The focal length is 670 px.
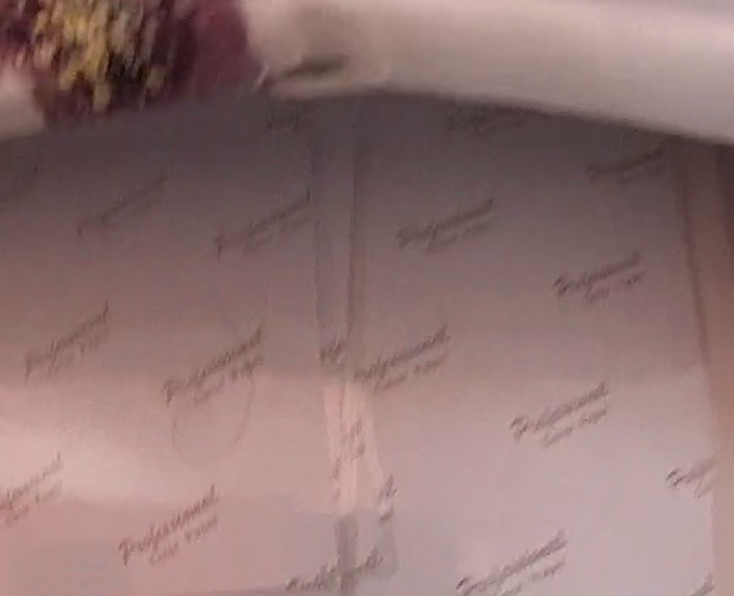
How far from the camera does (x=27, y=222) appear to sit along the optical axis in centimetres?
22.7

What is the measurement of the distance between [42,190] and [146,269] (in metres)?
0.06

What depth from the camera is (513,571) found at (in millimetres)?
174

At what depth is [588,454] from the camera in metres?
0.19

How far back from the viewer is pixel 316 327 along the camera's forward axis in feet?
0.68

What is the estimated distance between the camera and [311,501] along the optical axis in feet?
0.60

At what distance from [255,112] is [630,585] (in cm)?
20.6

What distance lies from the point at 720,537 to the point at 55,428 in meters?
0.21

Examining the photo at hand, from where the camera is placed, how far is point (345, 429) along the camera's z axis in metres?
0.19

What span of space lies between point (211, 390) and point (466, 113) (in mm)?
133

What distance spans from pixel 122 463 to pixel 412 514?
90mm

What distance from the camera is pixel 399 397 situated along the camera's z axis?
19.6cm

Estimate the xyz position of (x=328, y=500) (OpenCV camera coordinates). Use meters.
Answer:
(-0.011, 0.058, 0.184)

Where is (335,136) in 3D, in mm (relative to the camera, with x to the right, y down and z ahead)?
(-12, -59, 235)

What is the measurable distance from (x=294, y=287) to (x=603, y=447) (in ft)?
0.35

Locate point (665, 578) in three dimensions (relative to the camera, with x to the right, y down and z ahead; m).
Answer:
(0.090, 0.080, 0.171)

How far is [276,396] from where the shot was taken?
0.647ft

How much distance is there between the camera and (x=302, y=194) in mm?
226
